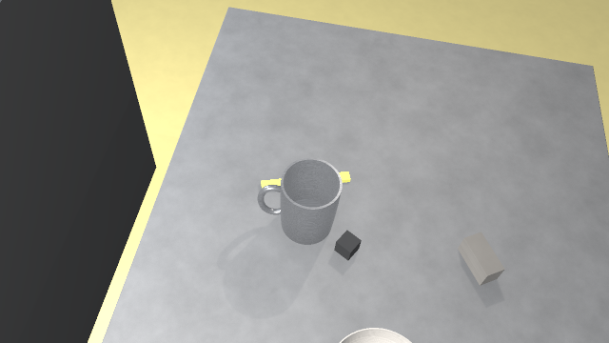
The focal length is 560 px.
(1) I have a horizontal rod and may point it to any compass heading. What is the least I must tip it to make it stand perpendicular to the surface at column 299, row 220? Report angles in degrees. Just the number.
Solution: 1
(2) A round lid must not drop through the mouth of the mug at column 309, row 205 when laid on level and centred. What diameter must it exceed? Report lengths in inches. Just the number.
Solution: 3.3
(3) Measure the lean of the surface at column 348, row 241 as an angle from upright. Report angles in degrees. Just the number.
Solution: 90
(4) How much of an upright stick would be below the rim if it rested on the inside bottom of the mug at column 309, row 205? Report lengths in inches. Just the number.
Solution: 4.3
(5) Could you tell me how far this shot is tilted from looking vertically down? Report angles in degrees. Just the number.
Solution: 35
